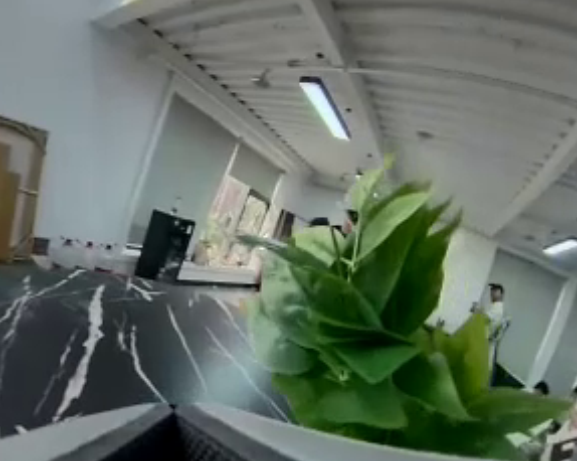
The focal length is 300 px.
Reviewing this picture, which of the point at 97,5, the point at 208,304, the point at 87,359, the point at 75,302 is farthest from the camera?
the point at 97,5

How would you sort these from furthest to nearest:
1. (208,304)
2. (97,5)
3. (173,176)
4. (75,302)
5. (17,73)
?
(173,176)
(97,5)
(17,73)
(208,304)
(75,302)

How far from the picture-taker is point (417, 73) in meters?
2.41

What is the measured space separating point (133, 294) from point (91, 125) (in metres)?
2.75

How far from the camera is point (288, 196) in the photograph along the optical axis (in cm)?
554.3

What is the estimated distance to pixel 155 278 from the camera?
320.4 cm

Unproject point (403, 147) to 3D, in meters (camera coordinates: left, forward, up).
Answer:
(-1.507, 4.098, 1.055)

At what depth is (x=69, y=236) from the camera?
248.2 centimetres

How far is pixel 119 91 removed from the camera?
2.65 meters

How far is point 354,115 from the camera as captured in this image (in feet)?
11.97

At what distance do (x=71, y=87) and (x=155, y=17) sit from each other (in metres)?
1.08

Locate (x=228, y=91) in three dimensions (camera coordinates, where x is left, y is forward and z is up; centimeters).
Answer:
(72.6, 397.9, 190.9)

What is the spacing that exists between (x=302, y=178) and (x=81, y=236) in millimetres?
3970

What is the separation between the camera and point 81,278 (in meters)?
0.48

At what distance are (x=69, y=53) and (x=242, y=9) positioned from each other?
157.5 cm

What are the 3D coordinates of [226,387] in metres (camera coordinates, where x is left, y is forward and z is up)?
(0.070, 0.358, -0.203)

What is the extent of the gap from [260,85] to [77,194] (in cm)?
207.4

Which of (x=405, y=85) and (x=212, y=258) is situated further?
(x=212, y=258)

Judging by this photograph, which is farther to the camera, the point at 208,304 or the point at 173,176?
the point at 173,176

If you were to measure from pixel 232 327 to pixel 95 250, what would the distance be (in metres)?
2.85

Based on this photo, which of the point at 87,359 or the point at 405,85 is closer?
the point at 87,359

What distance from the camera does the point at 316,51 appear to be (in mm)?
2623

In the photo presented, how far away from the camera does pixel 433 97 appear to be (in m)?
2.75
